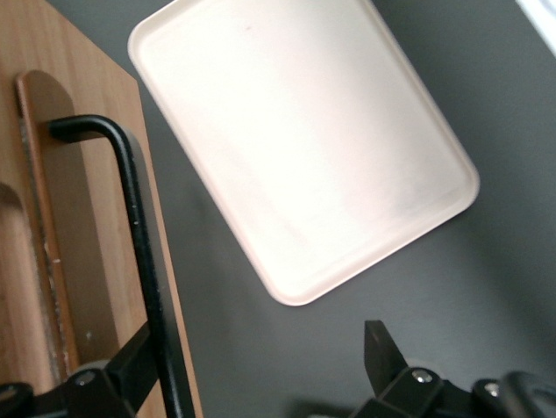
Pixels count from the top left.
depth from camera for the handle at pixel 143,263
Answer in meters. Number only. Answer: 0.13
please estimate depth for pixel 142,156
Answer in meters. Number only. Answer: 0.14
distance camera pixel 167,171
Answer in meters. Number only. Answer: 0.41
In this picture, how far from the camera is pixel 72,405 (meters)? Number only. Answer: 0.08
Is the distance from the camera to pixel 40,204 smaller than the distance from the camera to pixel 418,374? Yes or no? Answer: No.
